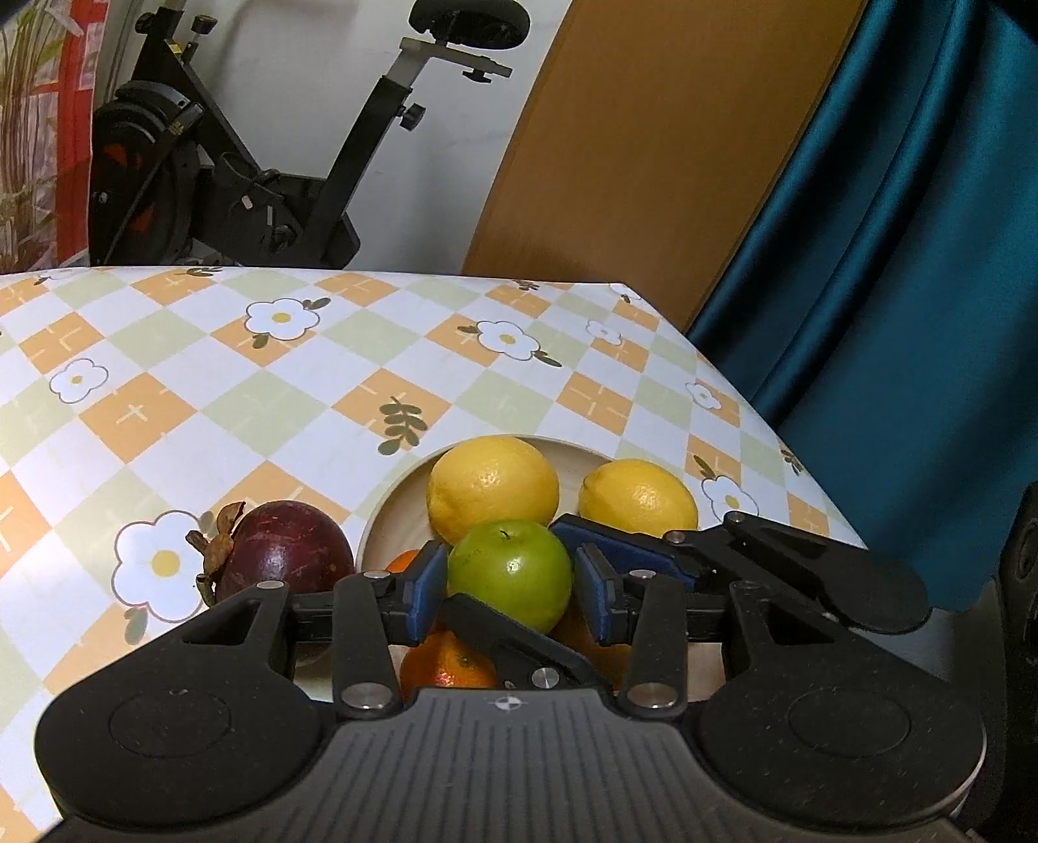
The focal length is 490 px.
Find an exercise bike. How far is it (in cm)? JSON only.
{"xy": [174, 179], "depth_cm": 73.5}
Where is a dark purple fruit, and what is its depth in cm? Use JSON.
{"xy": [290, 543], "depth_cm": 14.7}
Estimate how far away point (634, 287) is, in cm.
60.9
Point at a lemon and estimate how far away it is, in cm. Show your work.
Position in the image: (488, 478)
Edges: (426, 499), (555, 472)
Span in the image = √((555 − 426)² + (499 − 472)²) = 132 px
True span ≈ 6.0 cm
Depth = focal length × true span / span in the image = 490 × 6.0 / 132 = 22.3 cm
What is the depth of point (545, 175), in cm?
51.3
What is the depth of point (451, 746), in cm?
5.1
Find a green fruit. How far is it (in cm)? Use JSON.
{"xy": [513, 566], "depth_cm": 14.6}
